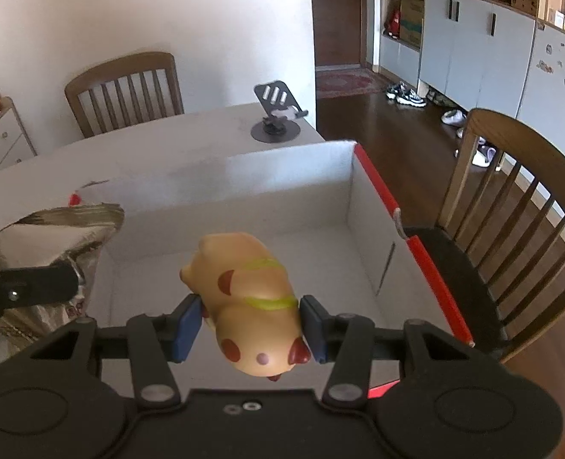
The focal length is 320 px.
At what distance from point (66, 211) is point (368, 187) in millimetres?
231

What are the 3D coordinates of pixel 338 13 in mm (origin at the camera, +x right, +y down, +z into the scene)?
(577, -2007, 2459)

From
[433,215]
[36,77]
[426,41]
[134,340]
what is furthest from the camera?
[426,41]

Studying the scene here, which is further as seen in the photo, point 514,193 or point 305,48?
point 514,193

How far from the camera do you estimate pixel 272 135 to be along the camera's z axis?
0.513 m

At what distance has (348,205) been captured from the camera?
0.342m

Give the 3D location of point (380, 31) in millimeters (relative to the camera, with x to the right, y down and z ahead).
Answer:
(958, -1832, 2461)

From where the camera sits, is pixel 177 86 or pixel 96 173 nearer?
pixel 96 173

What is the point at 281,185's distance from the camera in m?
0.310

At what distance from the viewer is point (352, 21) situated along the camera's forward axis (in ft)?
8.322

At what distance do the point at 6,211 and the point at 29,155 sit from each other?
2.942 feet

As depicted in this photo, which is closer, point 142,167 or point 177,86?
point 142,167

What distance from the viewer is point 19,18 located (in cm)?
67.8

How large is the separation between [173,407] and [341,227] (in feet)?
1.062

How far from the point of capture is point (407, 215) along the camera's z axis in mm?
1460

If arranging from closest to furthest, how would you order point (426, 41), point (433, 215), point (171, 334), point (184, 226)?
point (171, 334)
point (184, 226)
point (433, 215)
point (426, 41)

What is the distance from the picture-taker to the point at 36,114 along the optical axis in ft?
3.252

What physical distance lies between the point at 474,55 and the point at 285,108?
1.891 metres

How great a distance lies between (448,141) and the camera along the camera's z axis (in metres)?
1.914

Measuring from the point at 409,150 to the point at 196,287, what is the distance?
1.955 metres

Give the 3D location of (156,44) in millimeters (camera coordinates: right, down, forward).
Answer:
(-465, -709, 994)

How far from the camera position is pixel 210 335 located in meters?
0.272

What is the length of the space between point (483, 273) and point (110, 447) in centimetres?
81.6
